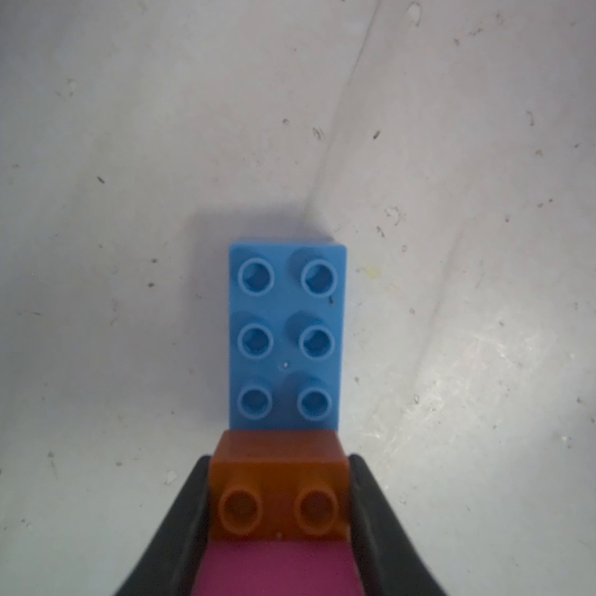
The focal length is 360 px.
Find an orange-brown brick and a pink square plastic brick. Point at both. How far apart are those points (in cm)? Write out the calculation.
Orange-brown brick: at (279, 482), depth: about 7.8 cm
Pink square plastic brick: at (244, 568), depth: about 7.2 cm
Gap across the image: about 1.5 cm
Depth gap = 7.8 - 7.2 = 0.6 cm
Straight-line distance = sqrt(gap across the image^2 + depth gap^2) = sqrt(1.5^2 + 0.6^2) = 1.6 cm
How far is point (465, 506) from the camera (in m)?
0.13
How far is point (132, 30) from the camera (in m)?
0.10
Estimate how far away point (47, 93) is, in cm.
10.7
